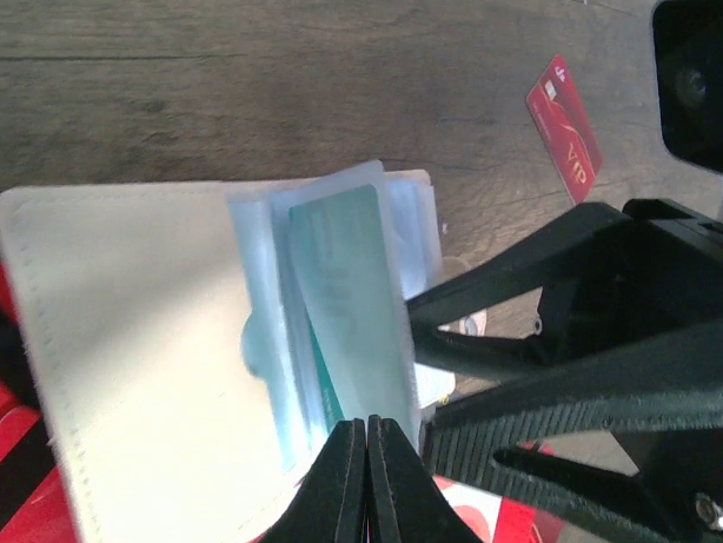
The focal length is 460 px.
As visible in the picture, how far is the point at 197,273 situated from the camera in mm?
146

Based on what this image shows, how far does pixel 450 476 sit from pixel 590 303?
76mm

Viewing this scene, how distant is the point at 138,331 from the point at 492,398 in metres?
0.101

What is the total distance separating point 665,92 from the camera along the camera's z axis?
0.123 m

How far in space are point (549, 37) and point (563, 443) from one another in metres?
0.255

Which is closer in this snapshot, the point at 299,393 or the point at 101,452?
the point at 101,452

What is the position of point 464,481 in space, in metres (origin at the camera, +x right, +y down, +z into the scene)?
(0.023, 0.046, 0.100)

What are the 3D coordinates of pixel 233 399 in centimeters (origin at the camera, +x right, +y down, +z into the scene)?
(-4.2, 4.2, 15.0)

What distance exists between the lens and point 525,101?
0.265 m

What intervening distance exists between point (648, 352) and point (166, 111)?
0.143 meters

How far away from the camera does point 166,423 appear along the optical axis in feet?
0.446

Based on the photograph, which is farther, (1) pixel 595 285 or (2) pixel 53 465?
(1) pixel 595 285

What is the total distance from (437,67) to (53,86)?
6.24 inches

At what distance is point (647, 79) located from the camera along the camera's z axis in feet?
1.242

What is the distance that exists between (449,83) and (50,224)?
179mm

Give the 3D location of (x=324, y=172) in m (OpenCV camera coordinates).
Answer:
(-0.014, -0.038, 0.177)

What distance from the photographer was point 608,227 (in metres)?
0.131

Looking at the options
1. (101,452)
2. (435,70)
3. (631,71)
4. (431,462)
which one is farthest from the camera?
(631,71)

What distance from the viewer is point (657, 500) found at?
109 mm

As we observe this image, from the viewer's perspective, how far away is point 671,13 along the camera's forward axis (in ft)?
0.376

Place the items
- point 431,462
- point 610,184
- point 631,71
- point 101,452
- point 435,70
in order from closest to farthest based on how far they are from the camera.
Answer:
1. point 431,462
2. point 101,452
3. point 435,70
4. point 610,184
5. point 631,71

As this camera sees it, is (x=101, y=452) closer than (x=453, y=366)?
Yes

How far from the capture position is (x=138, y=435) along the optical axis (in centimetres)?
13.0
